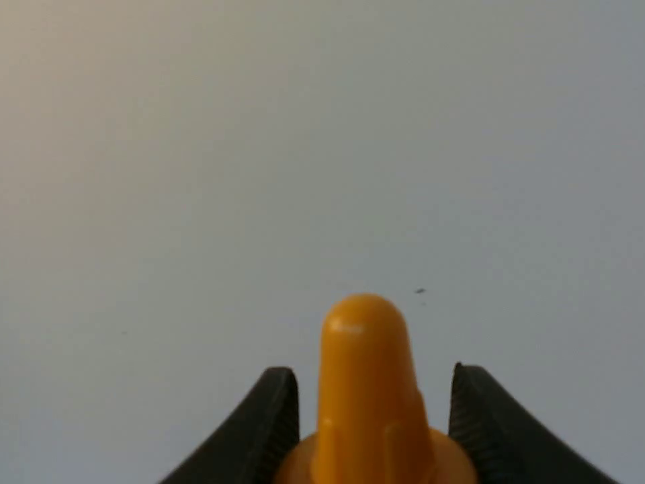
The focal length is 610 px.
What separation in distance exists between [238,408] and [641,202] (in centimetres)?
24.8

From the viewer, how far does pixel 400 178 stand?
32.9 centimetres

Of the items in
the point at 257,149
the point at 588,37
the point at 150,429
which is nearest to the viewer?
the point at 588,37

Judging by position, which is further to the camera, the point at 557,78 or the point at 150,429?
the point at 150,429

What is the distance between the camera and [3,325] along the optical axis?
21.49 inches

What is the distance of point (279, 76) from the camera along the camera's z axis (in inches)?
13.87

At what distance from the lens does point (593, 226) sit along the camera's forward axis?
28.9cm

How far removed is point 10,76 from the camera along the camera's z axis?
0.457 m

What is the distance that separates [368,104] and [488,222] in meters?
0.091

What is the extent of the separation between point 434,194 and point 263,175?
110 mm

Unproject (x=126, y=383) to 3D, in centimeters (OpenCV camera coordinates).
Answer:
(-15.7, 11.4, 49.8)

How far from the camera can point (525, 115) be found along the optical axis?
0.295m

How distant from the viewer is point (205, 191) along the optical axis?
40.3 centimetres

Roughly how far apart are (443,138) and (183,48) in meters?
0.173

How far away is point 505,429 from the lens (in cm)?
8.7

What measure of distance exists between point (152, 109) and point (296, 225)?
0.126 metres

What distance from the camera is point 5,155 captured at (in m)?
0.485

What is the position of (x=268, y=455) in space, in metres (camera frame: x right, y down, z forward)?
(-0.008, 0.030, 0.087)

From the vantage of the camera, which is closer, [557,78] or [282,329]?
[557,78]

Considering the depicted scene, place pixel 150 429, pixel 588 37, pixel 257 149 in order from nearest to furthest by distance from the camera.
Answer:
pixel 588 37 < pixel 257 149 < pixel 150 429

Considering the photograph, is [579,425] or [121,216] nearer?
[579,425]

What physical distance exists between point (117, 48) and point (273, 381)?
0.356m

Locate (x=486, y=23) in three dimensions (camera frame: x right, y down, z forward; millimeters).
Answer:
(79, -105, 293)
